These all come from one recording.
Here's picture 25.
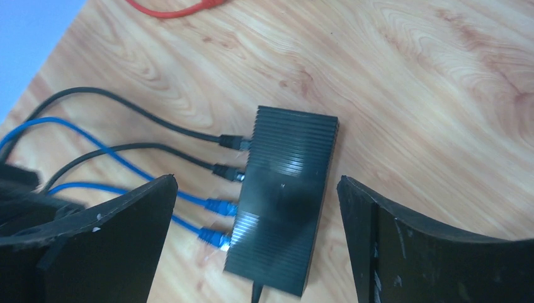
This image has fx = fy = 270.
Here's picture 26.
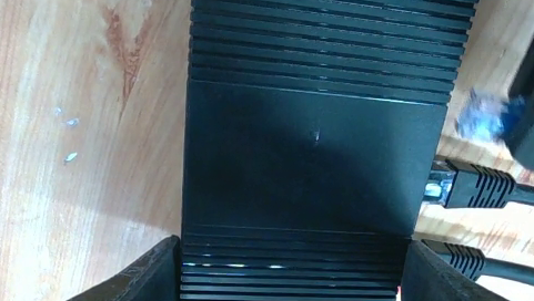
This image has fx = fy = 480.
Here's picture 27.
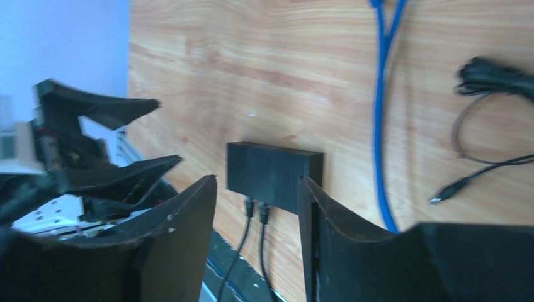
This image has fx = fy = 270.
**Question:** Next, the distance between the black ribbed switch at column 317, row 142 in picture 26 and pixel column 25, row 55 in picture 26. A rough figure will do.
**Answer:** Close to 8 centimeters.

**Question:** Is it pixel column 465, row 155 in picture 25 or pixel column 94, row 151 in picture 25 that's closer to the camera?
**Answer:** Pixel column 465, row 155 in picture 25.

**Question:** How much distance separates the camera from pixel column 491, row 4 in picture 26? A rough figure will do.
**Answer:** The camera is 14 centimeters from pixel column 491, row 4 in picture 26.

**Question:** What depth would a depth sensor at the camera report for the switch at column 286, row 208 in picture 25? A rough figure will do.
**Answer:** About 21 centimeters from the camera.

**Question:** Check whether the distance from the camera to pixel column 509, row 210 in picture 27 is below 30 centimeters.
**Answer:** yep

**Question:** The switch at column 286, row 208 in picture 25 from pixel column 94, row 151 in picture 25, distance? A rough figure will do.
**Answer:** Just about 23 centimeters.

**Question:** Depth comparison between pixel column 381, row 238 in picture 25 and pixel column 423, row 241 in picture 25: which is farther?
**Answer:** That's pixel column 381, row 238 in picture 25.

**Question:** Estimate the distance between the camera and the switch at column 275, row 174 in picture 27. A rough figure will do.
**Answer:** Roughly 30 centimeters.

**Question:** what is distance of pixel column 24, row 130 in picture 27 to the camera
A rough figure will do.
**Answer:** That's 25 centimeters.

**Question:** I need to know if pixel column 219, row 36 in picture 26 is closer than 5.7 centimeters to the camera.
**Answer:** nope

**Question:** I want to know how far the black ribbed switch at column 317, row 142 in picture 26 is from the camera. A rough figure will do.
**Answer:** Looks like 12 centimeters.

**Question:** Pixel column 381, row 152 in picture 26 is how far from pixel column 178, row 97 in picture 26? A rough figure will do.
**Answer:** Looks like 6 centimeters.

